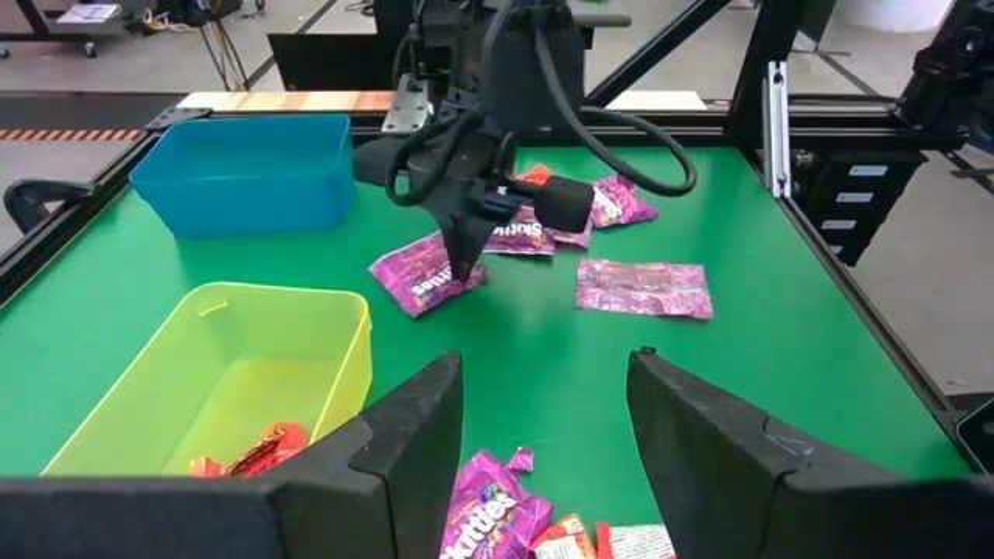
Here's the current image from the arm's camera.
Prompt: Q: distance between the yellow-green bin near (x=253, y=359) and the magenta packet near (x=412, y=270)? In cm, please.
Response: 14 centimeters

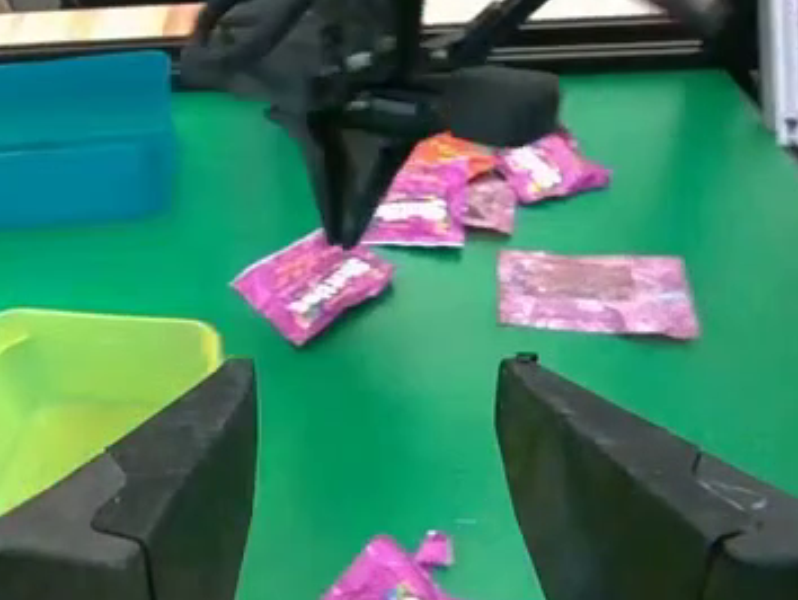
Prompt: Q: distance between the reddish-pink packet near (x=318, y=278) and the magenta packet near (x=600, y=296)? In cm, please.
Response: 17 centimeters

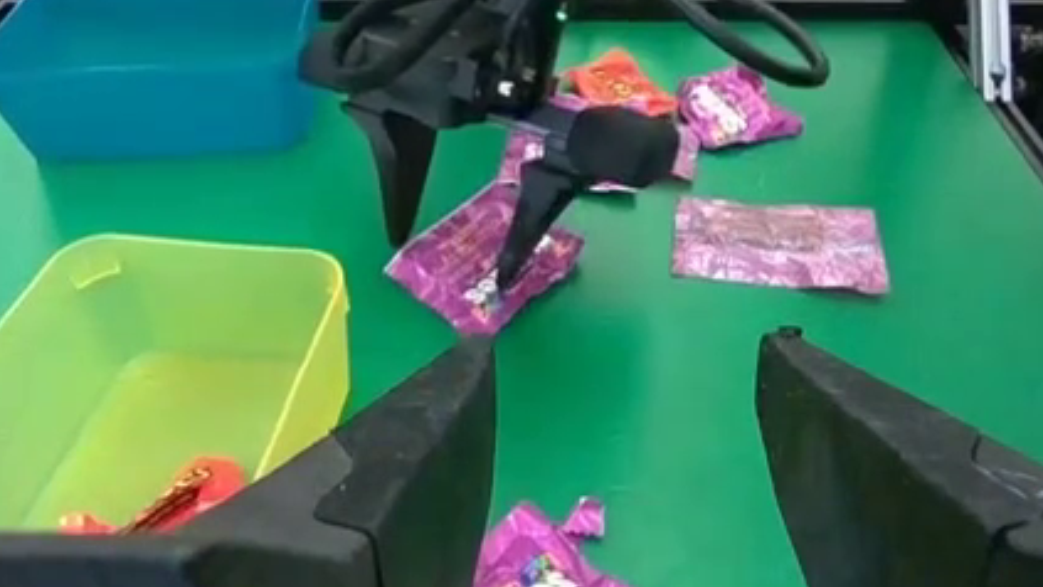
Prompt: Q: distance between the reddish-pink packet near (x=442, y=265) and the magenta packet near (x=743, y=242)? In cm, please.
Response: 16 centimeters

